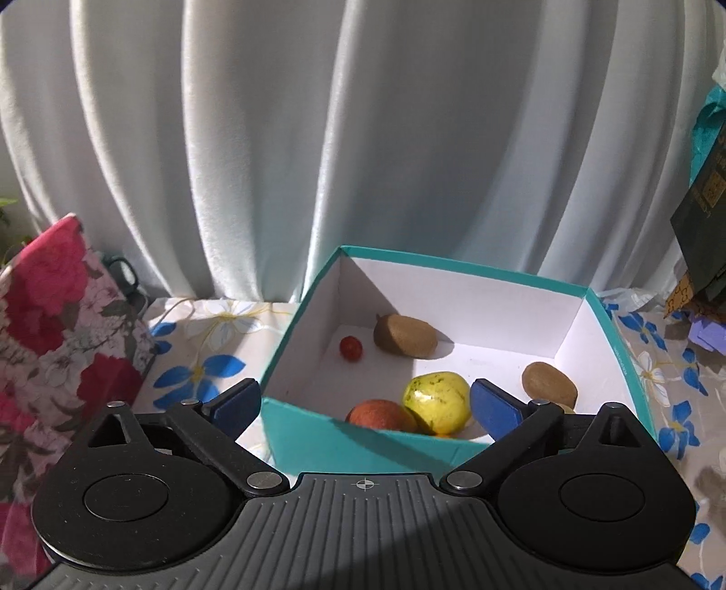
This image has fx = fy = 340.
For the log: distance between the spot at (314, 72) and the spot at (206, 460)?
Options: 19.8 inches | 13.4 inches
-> 13.4 inches
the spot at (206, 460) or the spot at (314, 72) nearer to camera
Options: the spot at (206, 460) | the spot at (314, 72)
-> the spot at (206, 460)
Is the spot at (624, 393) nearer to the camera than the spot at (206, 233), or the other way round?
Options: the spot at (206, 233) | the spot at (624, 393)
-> the spot at (624, 393)
